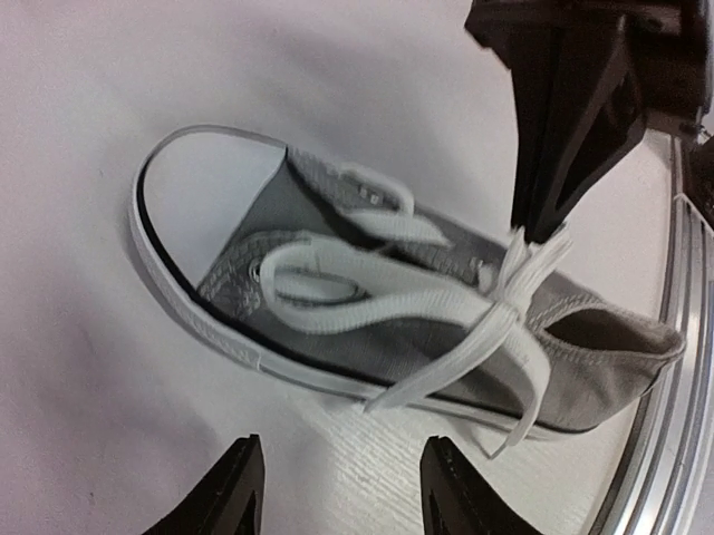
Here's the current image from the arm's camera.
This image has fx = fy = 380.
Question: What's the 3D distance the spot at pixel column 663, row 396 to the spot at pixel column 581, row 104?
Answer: 0.218 m

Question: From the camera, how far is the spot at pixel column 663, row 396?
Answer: 0.186 m

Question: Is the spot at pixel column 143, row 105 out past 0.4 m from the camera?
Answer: no

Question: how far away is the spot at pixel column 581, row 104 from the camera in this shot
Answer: 0.101 m

